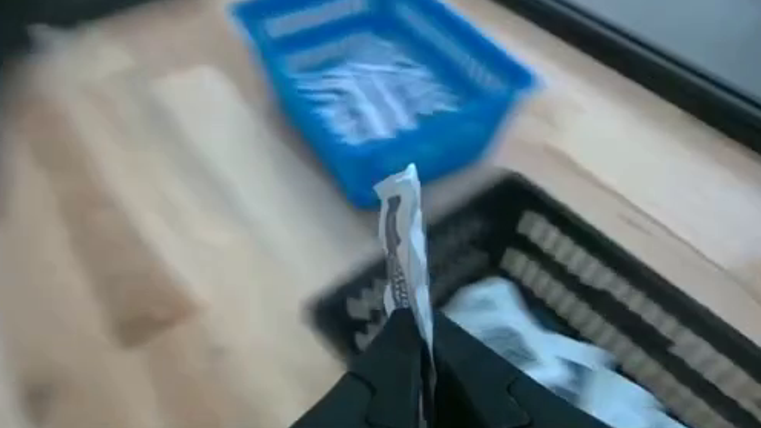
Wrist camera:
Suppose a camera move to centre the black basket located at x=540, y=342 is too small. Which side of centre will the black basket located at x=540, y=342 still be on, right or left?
right

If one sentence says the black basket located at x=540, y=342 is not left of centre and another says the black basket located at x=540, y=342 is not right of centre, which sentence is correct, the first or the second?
the first

